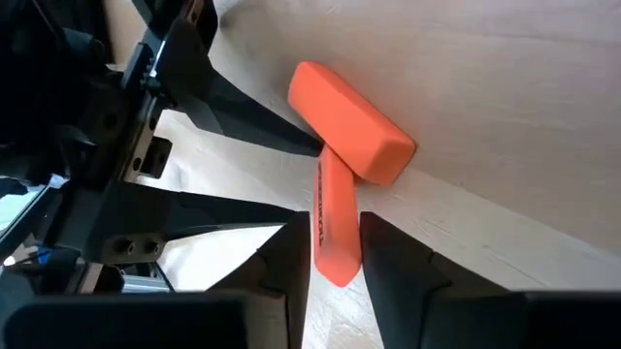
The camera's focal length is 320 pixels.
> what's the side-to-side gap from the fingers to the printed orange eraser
0.003 metres to the left
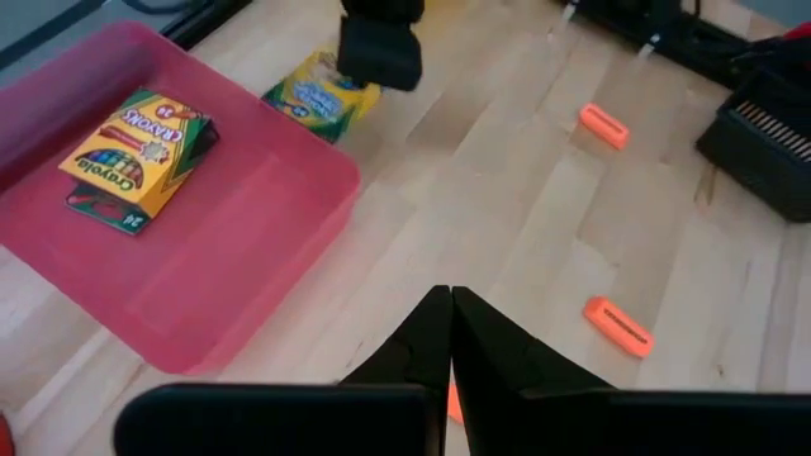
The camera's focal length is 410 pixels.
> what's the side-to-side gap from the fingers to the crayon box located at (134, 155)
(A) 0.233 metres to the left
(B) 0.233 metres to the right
A
